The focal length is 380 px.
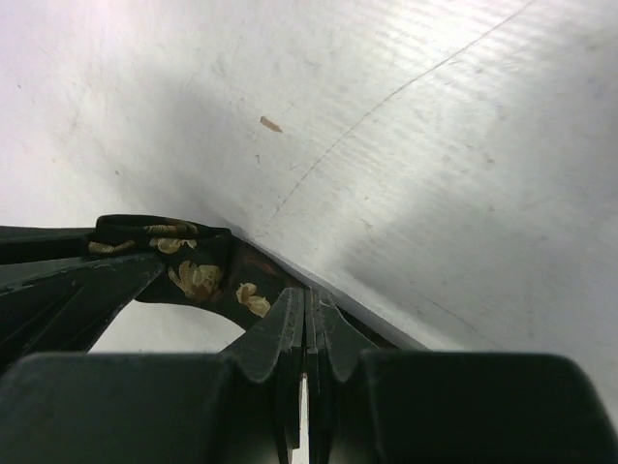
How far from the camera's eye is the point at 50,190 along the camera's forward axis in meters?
0.285

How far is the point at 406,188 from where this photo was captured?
14.5cm

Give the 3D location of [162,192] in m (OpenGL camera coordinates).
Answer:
(-0.085, 0.023, -0.219)

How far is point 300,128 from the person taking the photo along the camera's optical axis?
0.161m

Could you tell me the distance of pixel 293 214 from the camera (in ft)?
0.576

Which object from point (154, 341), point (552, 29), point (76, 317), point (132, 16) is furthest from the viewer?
point (154, 341)

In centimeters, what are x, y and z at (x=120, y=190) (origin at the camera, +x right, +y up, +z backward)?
(-11.9, 2.6, -23.9)

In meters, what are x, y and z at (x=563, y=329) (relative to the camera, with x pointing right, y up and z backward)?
(0.088, -0.034, -0.130)

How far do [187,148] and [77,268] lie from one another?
3.29 inches

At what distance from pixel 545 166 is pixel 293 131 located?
0.095m

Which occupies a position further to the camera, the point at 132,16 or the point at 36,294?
the point at 132,16

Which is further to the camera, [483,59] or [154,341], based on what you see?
[154,341]

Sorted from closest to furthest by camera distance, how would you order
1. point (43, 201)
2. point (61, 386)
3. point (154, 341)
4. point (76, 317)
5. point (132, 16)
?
1. point (61, 386)
2. point (76, 317)
3. point (132, 16)
4. point (154, 341)
5. point (43, 201)

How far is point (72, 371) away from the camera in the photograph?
0.031 meters

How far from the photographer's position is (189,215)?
0.213m

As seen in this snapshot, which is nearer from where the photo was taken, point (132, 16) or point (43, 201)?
point (132, 16)

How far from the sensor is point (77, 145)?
0.821 feet

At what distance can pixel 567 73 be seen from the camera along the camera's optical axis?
4.33 inches

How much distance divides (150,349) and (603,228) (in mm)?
275

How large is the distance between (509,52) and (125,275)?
0.163 m

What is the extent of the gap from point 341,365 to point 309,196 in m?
0.105

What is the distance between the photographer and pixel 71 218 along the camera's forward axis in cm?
28.2

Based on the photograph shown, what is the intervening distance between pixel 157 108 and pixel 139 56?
2.8cm
